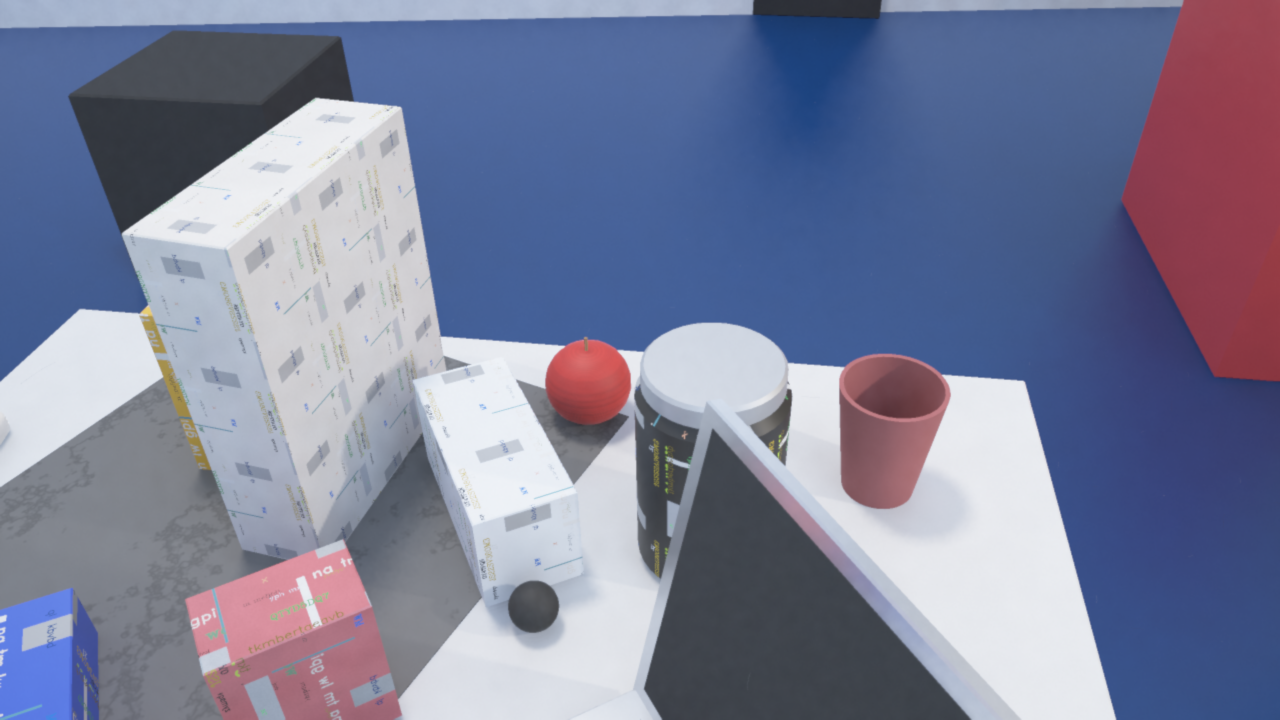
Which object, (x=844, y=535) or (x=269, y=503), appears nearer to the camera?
(x=844, y=535)

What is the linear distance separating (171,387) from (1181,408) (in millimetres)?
1575

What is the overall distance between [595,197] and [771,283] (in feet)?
1.75

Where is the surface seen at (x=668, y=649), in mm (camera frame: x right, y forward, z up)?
(14, 470, -140)

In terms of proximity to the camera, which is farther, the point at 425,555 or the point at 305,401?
the point at 425,555

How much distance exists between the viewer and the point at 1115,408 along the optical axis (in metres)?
1.63

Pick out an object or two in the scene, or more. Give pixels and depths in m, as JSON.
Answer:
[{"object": "ball", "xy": [533, 606], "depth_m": 0.535}, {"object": "box", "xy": [499, 479], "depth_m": 0.552}]

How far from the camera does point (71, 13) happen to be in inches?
131.04

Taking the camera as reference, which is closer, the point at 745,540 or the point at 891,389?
the point at 745,540

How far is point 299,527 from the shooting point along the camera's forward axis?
57.3cm

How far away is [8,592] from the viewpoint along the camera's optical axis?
0.58 metres

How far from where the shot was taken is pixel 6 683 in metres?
0.48

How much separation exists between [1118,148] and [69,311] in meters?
2.43

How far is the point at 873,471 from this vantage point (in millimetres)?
604

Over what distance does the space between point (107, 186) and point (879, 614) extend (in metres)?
1.94

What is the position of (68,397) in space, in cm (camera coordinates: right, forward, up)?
(-43.2, 73.3, -2.8)

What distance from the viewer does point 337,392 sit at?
571mm

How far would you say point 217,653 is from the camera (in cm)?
43.6
